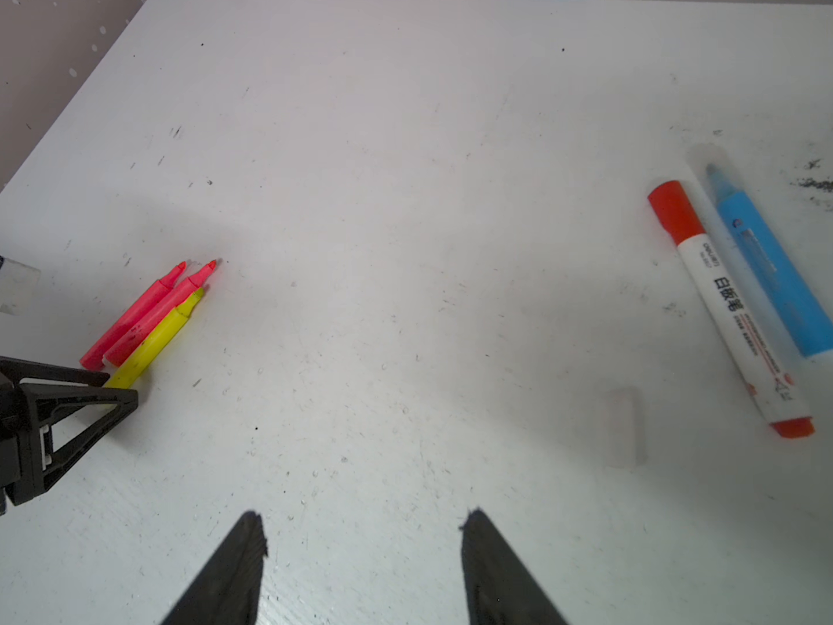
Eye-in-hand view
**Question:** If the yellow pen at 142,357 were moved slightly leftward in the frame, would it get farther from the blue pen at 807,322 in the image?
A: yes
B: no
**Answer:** A

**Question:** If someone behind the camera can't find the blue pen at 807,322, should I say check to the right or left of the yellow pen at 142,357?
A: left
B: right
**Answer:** B

